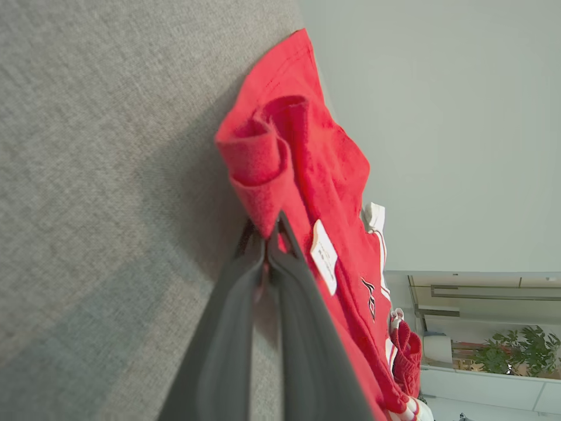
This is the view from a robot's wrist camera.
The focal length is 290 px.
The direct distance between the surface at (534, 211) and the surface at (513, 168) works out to 14.0 cm.
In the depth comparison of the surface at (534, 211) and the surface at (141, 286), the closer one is the surface at (141, 286).
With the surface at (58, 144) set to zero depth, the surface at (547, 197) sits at 59.8 cm.
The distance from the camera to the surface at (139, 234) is 9.5 cm.
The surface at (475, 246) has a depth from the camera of 81.4 cm.
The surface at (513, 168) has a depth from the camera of 64.7 cm.
